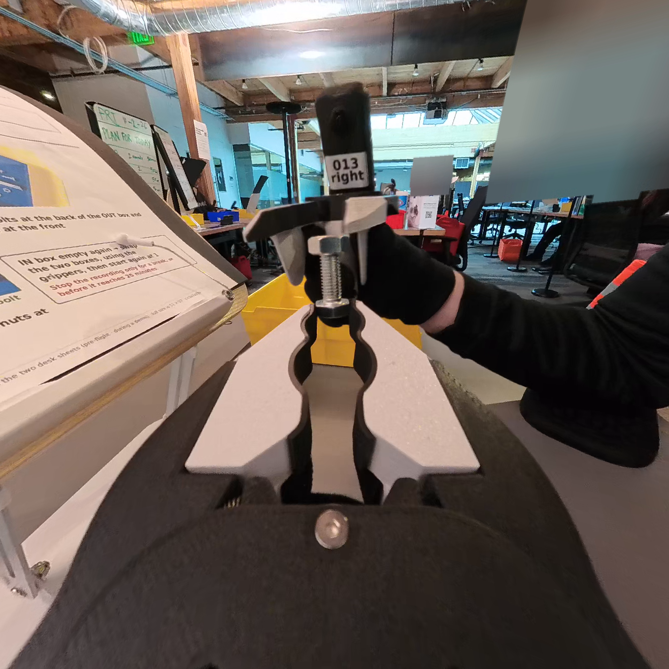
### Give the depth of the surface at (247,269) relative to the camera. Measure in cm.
About 353.2 cm.

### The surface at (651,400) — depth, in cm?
About 30.4 cm.

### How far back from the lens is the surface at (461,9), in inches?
About 118.9 in.

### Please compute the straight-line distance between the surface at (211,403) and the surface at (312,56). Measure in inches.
About 188.3 in.

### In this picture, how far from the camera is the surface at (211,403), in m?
About 0.079 m.

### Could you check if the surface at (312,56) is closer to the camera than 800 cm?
Yep.

